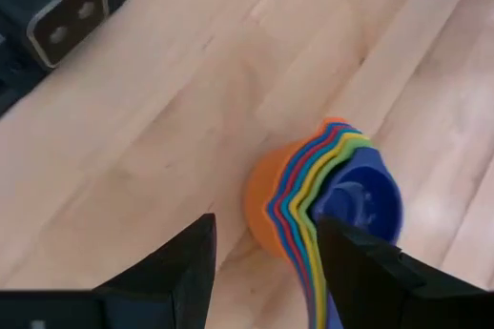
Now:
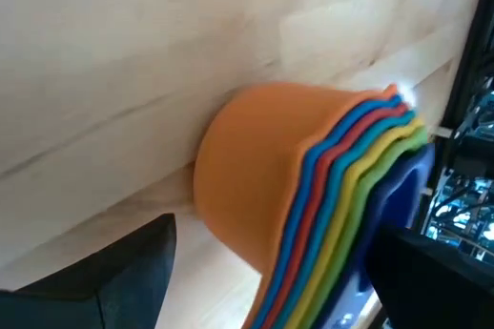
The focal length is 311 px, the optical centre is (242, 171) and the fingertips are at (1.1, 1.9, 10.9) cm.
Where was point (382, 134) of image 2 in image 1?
[313, 166]
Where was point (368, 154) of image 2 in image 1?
[302, 187]
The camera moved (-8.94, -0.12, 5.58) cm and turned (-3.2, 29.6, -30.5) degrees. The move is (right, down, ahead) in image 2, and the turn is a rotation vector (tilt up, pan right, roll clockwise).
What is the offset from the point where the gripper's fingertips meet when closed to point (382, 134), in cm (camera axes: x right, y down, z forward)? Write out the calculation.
Same point in image 1: (313, 166)
Lens distortion: small
Corrected for the turn = (313, 166) rotated by (3.2, -29.6, 30.5) degrees = (153, 143)
Shift in x = 153 - 382 = -229 px
Pixels from centre = 153 - 242 = -89 px
Depth = (focal length · move right - pixels from centre · move ahead) / shift = (311 · (-8.94) - (-89) · 5.58) / (-229) = (-2780.34 - (-496.62)) / (-229) = -2283.72 / (-229) = 10.0 cm
Right of the camera = (x - centre x) · depth / focal length = (382 - 242) · 10.0 / 311 = 4.5 cm
Down from the camera = (y - centre y) · depth / focal length = (134 - 171) · 10.0 / 311 = -1.2 cm
From the fingertips = (right, down, depth) - fingertips = (4.5, -1.2, 10.0) - (1.1, 1.9, 10.9) = (3.4, -3.1, -0.9) cm
Would the fingertips close on that exact spot? no
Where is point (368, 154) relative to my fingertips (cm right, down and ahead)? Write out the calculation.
Same point in image 1: (302, 187)
Lens distortion: small
Corrected for the turn = (302, 187) rotated by (3.2, -29.6, 30.5) degrees = (132, 156)
Shift in x = 132 - 368 = -236 px
Pixels from centre = 132 - 242 = -110 px
Depth = (focal length · move right - pixels from centre · move ahead) / shift = (311 · (-8.94) - (-110) · 5.58) / (-236) = (-2780.34 - (-613.8)) / (-236) = -2166.54 / (-236) = 9.2 cm
Right of the camera = (x - centre x) · depth / focal length = (368 - 242) · 9.2 / 311 = 3.7 cm
Down from the camera = (y - centre y) · depth / focal length = (154 - 171) · 9.2 / 311 = -0.5 cm
From the fingertips = (right, down, depth) - fingertips = (3.7, -0.5, 9.2) - (1.1, 1.9, 10.9) = (2.6, -2.4, -1.7) cm
Would the fingertips close on that exact spot? no
